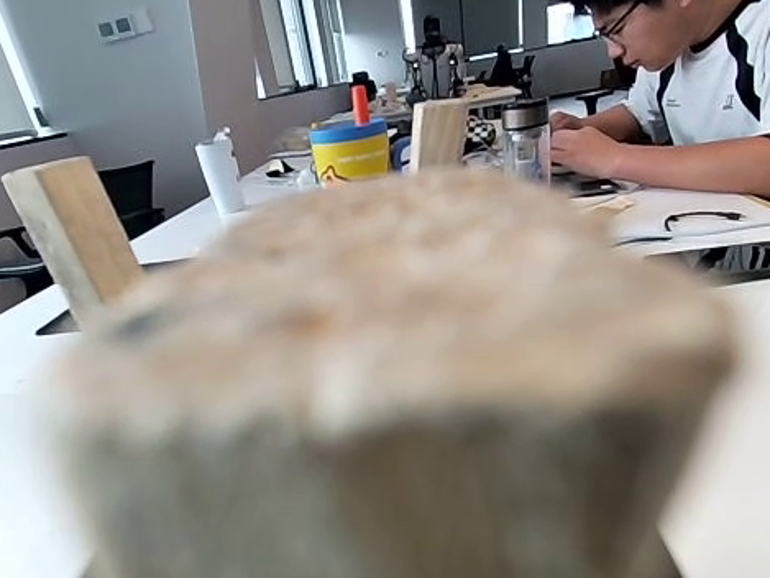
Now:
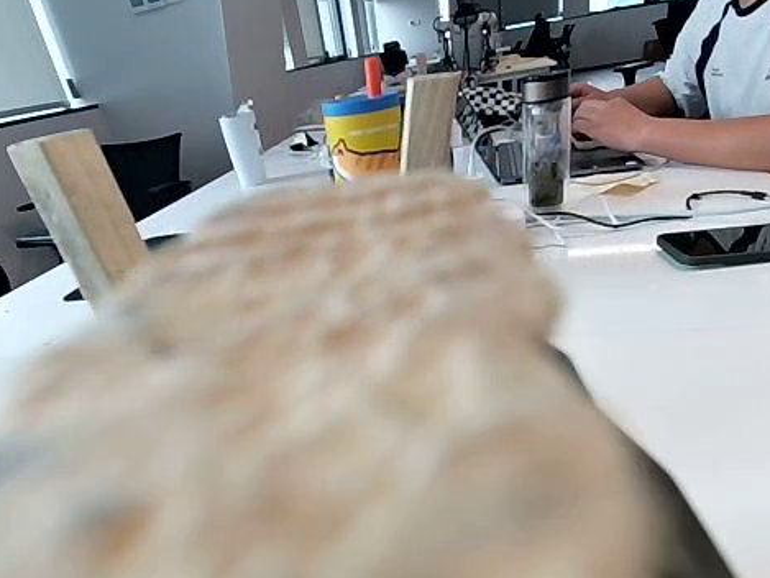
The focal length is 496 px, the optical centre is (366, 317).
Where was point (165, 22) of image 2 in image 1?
[135, 51]
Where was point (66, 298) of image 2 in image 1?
[38, 332]
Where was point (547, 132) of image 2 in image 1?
[527, 157]
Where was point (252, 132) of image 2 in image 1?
[229, 159]
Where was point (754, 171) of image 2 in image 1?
[726, 193]
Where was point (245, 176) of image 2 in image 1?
[222, 203]
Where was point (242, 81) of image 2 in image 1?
[215, 109]
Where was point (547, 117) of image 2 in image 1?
[527, 143]
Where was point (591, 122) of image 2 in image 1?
[563, 151]
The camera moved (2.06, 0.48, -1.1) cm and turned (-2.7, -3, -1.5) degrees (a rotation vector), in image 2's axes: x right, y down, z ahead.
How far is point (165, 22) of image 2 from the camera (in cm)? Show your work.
Match in image 1: (135, 51)
Lens distortion: small
Corrected for the turn = (135, 51) rotated by (2.7, 3, 1.5) degrees = (167, 21)
Disparity in x = 167 - 165 = 2 px, too small to triangulate
Depth ≈ 203.4 cm
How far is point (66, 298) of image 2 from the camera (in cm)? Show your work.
Match in image 1: (38, 332)
Lens distortion: small
Corrected for the turn = (38, 332) rotated by (2.7, 3, 1.5) degrees = (74, 301)
Disparity in x = 74 - 66 = 8 px, too small to triangulate
Depth ≈ 71.5 cm
